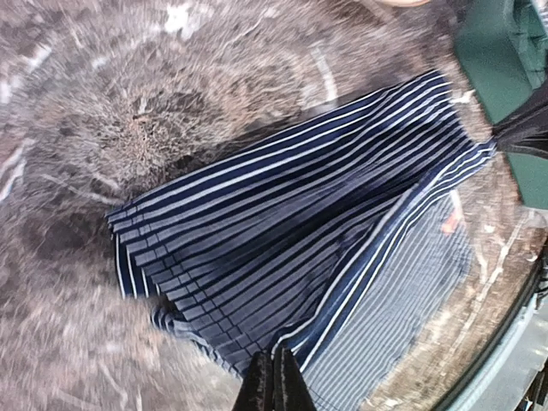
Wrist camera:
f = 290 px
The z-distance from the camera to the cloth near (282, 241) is 0.170 metres.
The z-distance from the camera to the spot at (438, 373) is 0.266 metres.
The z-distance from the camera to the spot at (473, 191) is 0.268 metres.
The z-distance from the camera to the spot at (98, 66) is 0.138 metres.
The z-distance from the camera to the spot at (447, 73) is 0.249 metres.
